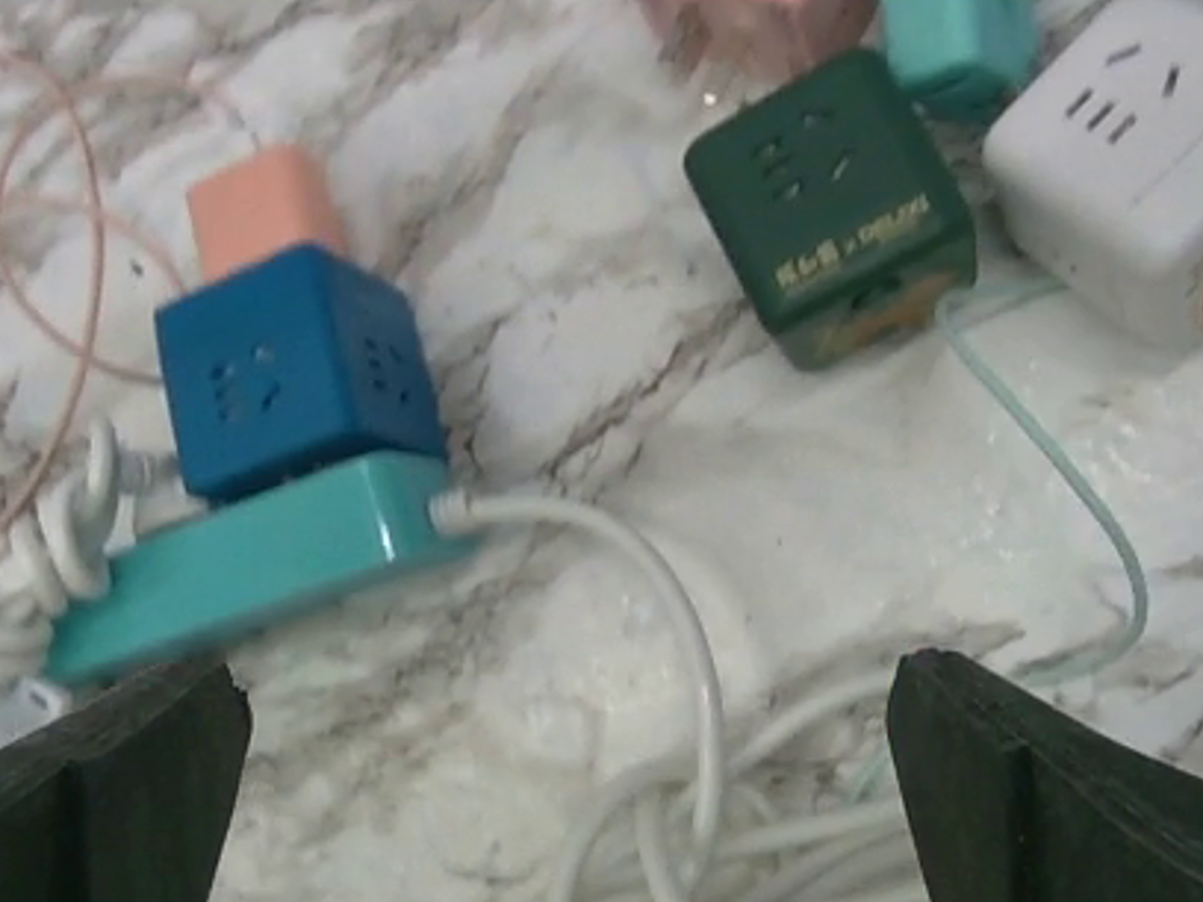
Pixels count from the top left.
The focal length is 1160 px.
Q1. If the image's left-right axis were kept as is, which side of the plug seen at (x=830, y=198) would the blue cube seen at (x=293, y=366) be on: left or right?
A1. left

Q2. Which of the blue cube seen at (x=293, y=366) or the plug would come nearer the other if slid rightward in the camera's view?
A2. the blue cube

